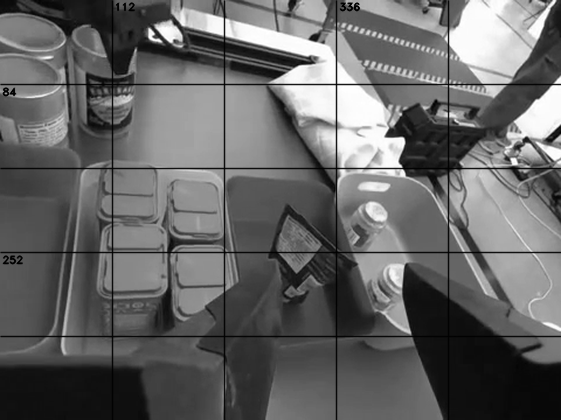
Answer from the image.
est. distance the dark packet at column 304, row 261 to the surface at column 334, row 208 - 0.089 m
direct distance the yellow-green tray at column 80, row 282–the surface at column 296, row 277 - 0.185 m
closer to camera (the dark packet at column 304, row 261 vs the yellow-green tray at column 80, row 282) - the yellow-green tray
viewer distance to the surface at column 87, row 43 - 0.394 m
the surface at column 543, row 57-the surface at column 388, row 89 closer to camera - the surface at column 543, row 57
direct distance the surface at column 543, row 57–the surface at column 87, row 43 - 2.666 m
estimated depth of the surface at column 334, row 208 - 0.428 m
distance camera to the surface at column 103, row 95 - 0.421 m
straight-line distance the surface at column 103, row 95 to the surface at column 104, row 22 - 0.140 m
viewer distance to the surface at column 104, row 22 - 0.295 m
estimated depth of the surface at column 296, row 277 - 0.376 m
